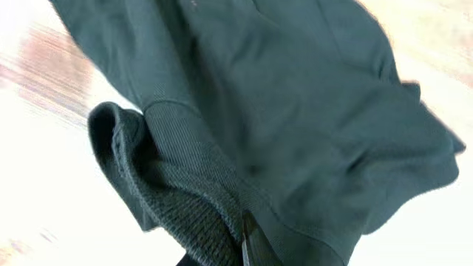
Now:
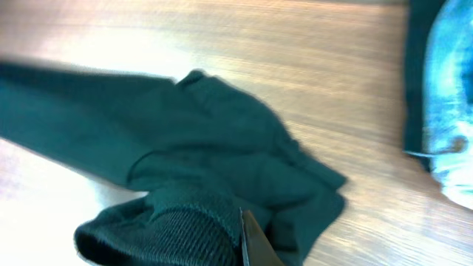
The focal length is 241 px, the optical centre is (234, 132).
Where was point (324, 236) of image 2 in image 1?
[409, 205]
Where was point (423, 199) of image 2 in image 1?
out of view
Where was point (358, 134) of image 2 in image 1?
out of view
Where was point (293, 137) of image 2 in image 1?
[401, 77]
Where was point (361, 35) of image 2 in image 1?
out of view
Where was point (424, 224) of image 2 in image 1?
out of view
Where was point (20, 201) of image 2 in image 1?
out of view
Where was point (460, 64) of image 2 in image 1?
out of view
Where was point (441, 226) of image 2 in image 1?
out of view
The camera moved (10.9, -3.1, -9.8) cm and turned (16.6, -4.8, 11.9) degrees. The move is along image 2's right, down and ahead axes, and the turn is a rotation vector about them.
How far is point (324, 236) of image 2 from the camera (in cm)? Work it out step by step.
Match in image 1: (409, 205)
Lens distortion: small
Corrected for the turn = (409, 205) rotated by (-16.6, 4.8, -11.9) degrees = (489, 249)
Shift in x = 489 - 324 = 165 px
Pixels from centre = 489 - 234 = 255 px
Depth = (focal length × move right - pixels from centre × move ahead) / shift = (241 × 10.9 - 255 × (-9.8)) / 165 = (2626.9 - (-2499)) / 165 = 5125.9 / 165 = 31.1 cm
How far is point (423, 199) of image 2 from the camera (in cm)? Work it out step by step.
Match in image 1: out of view, so can't triangulate
Estimated depth ≈ 29.5 cm
